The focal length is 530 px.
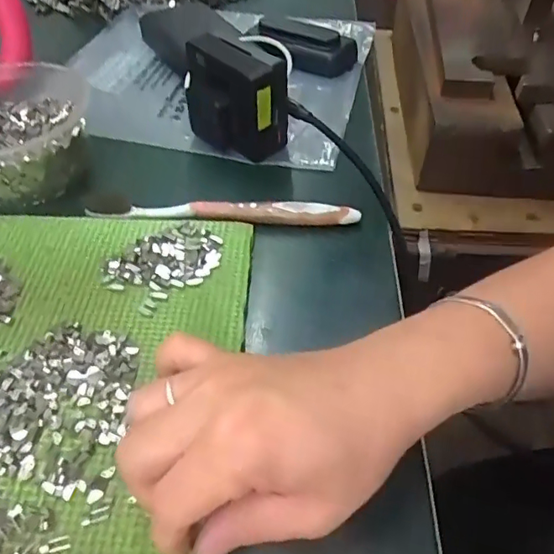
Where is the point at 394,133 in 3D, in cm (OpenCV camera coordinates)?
(9.8, -12.1, 44.2)

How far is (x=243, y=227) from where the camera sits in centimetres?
34.5

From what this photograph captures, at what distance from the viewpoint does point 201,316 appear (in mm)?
298

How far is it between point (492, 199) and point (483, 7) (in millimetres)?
185

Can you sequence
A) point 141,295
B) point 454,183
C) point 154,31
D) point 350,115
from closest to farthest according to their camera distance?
1. point 141,295
2. point 454,183
3. point 350,115
4. point 154,31

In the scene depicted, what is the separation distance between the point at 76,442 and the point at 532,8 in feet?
1.283

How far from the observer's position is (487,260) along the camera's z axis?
37.9cm

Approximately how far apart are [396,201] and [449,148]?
5.1 cm

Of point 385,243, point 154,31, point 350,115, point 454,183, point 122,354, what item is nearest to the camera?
point 122,354

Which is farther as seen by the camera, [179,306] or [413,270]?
[413,270]

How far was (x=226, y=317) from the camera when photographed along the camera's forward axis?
11.70 inches

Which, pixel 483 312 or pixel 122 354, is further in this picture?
pixel 122 354

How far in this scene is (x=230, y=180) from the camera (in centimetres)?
41.1

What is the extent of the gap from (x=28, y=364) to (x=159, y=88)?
308mm

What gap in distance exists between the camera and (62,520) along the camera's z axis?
0.742ft

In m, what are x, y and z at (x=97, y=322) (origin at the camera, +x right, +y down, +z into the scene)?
(-0.100, 0.026, 0.295)

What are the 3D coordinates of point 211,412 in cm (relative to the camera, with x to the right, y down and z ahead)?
(-2.3, 4.8, 18.7)

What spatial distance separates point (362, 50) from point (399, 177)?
194 mm

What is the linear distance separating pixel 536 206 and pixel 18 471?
0.370 m

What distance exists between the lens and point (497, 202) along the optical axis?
38.9 centimetres

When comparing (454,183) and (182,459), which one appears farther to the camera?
(454,183)

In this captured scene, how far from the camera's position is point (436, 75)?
38.3cm

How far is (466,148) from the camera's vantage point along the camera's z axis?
14.36 inches
